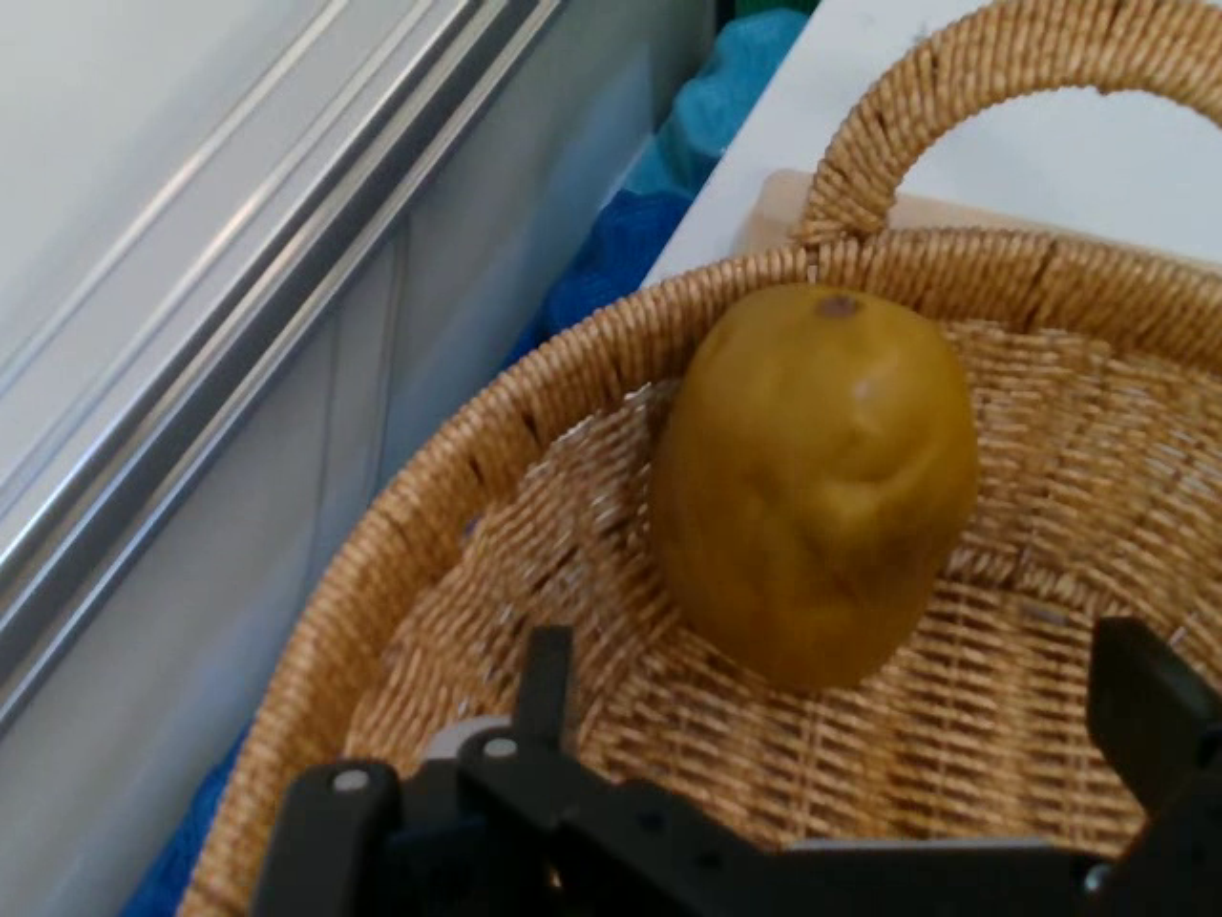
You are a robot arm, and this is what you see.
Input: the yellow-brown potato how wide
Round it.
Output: 6 centimetres
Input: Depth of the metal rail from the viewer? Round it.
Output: 39 centimetres
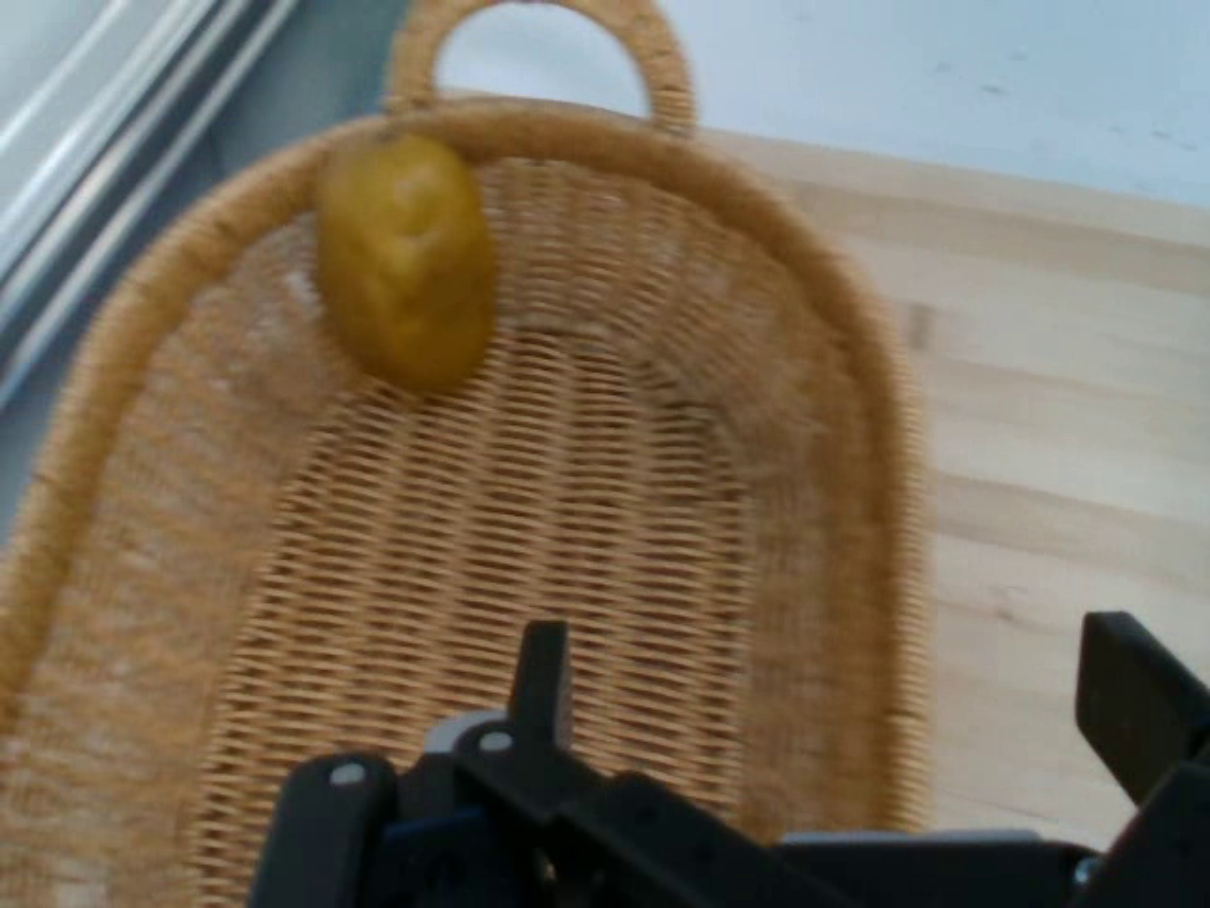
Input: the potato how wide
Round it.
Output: 6 centimetres
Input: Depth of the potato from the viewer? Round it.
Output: 37 centimetres
